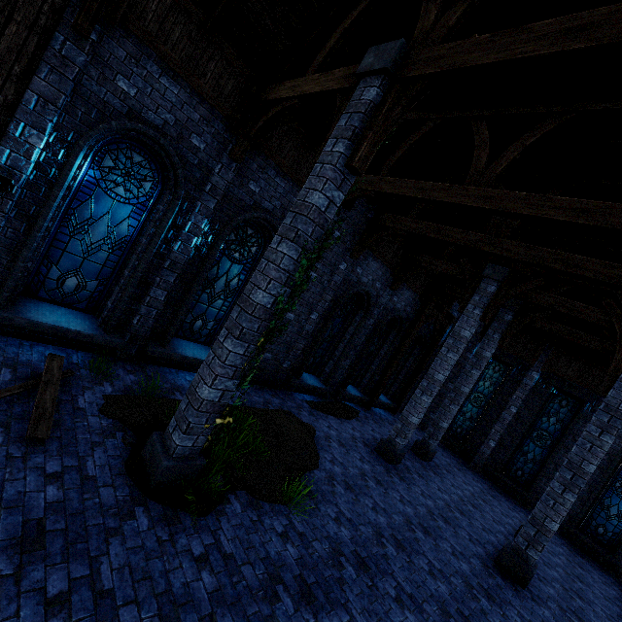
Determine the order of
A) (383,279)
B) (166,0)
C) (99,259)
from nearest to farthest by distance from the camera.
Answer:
1. (166,0)
2. (99,259)
3. (383,279)

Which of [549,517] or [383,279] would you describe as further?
[383,279]

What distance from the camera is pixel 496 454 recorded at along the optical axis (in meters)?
15.1

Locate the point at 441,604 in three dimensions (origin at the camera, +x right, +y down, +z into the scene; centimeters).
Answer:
(229, 513, 544)

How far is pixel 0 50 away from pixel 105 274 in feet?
12.4

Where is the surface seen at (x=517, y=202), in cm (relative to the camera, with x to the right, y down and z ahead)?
(369, -194, 556)

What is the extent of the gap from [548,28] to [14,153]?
7299mm

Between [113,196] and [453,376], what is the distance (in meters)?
17.1

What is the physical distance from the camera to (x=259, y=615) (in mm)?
3652

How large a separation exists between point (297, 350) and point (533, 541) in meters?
7.91

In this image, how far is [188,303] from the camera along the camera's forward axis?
24.6ft

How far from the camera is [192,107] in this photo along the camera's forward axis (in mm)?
6246

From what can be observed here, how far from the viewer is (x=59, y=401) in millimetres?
5078

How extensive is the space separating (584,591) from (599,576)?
9.42 ft

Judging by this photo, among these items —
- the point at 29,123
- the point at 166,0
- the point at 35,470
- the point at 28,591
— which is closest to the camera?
the point at 28,591

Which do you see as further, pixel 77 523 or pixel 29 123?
pixel 29 123

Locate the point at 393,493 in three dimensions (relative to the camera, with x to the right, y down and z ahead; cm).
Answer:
(221, 490, 836)

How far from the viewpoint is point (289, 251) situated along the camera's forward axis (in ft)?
14.3

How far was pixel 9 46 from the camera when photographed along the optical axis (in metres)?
4.62

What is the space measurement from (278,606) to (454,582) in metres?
4.35

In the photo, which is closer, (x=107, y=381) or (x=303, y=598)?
(x=303, y=598)

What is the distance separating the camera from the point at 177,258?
7145mm

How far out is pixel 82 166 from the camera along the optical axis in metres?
5.54
